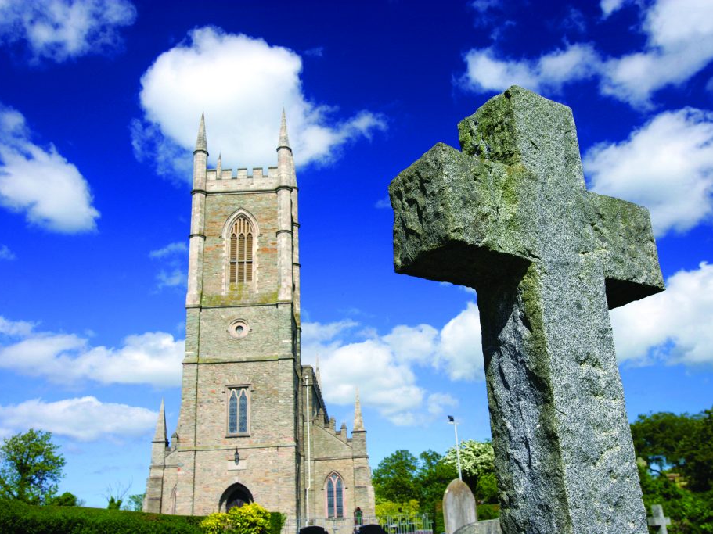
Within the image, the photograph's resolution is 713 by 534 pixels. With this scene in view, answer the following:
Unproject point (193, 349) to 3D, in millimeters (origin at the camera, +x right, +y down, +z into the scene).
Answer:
(-9311, 4742, 35078)

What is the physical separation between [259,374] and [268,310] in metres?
3.76

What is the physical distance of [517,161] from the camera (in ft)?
10.5

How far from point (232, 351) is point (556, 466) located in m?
33.7

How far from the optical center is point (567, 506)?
8.80 feet

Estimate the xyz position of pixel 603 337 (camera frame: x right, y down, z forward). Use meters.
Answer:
(1.27, 0.36, 3.13)

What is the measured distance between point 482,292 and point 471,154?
841 millimetres

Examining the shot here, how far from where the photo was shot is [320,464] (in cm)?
3823

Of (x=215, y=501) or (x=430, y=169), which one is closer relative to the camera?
(x=430, y=169)

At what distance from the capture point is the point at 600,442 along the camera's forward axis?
2903mm

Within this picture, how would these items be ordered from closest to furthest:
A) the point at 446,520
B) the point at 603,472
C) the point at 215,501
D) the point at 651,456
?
the point at 603,472 < the point at 446,520 < the point at 215,501 < the point at 651,456

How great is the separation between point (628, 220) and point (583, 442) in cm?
146

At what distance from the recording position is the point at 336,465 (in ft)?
125

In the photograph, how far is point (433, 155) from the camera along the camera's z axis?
9.60ft

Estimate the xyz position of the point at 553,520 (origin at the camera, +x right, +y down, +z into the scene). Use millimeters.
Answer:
(875, 1125, 2698)

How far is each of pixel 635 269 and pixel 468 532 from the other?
176cm

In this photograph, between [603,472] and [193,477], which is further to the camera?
[193,477]

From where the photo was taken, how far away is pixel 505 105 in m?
3.35

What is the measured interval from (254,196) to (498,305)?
37.5m

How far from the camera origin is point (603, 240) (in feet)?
11.2

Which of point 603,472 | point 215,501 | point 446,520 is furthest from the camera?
point 215,501

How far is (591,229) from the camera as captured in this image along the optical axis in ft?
11.1

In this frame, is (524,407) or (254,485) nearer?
(524,407)
